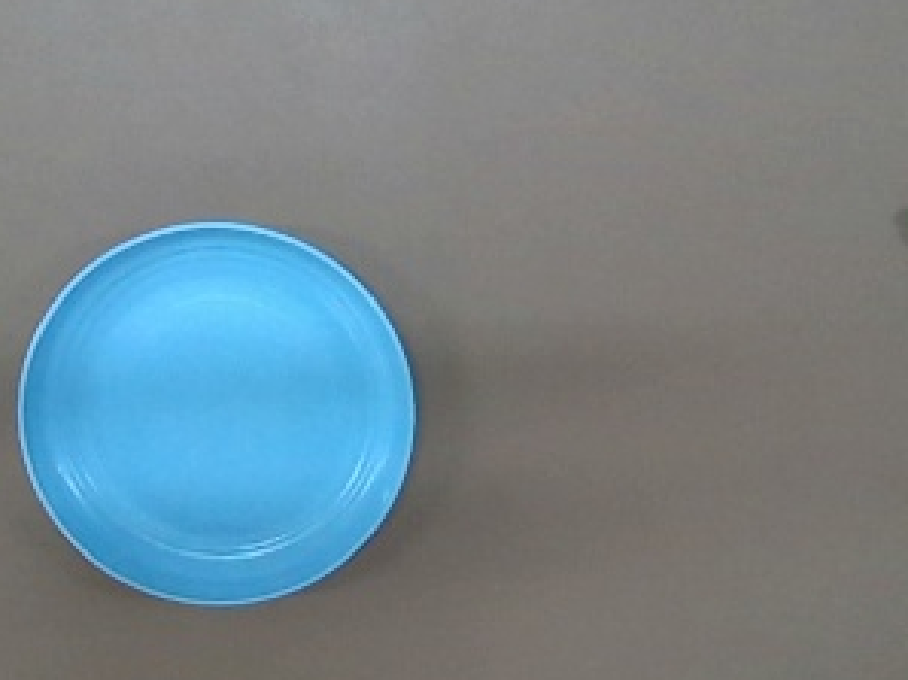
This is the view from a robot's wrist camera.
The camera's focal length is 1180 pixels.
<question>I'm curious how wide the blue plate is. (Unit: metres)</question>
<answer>0.199 metres</answer>
